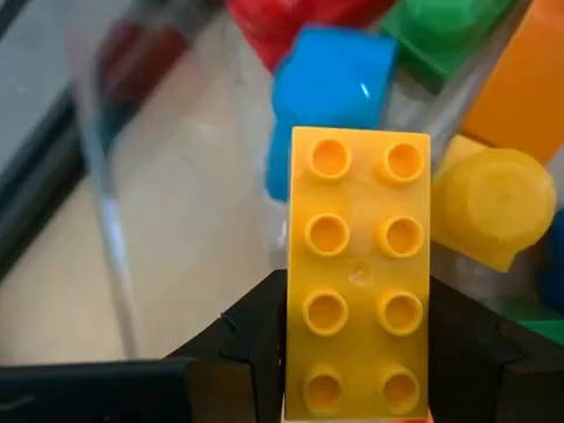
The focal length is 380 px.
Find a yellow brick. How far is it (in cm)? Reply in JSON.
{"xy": [357, 346], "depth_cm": 8.0}
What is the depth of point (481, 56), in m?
0.14
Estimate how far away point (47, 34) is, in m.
0.17
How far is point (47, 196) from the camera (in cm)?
16.7
